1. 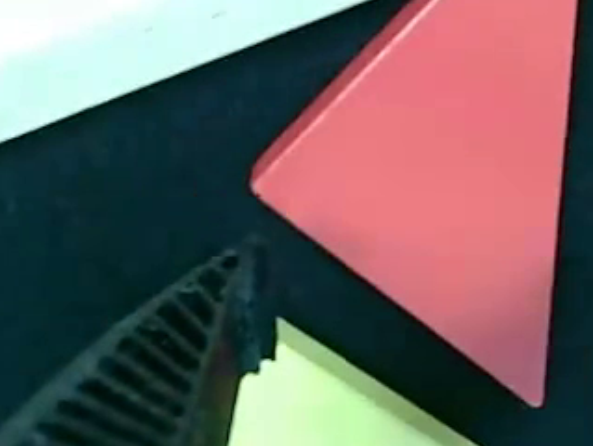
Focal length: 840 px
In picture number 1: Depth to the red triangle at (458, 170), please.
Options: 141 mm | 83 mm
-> 141 mm
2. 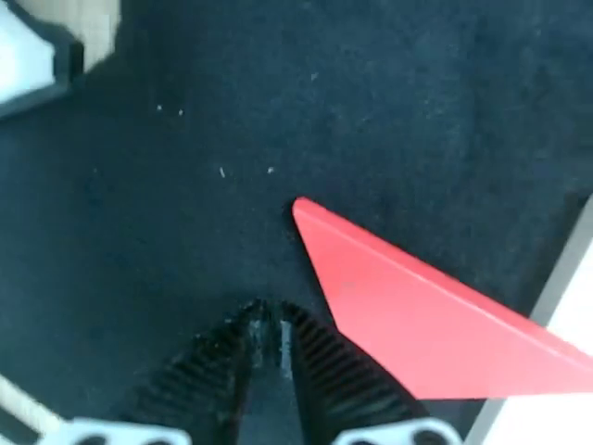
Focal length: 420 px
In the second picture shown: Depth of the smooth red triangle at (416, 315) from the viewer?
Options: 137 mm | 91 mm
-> 137 mm
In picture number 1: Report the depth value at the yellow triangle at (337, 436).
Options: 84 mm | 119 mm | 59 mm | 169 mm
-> 169 mm
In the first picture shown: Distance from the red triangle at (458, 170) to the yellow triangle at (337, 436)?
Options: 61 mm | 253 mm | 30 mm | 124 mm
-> 61 mm
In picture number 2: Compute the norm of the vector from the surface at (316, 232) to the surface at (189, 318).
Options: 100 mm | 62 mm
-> 62 mm
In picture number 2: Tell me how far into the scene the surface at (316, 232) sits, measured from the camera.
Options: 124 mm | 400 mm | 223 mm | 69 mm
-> 124 mm
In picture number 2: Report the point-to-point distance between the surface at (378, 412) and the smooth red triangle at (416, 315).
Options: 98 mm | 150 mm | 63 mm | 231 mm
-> 63 mm
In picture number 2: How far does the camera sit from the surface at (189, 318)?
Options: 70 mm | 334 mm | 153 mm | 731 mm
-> 153 mm
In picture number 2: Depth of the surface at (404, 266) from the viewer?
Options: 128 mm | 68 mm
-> 128 mm
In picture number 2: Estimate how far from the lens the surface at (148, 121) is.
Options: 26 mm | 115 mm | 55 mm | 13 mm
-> 115 mm
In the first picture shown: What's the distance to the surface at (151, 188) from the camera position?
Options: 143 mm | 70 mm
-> 143 mm
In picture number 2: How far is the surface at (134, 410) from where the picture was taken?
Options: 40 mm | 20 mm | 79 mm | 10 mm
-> 79 mm
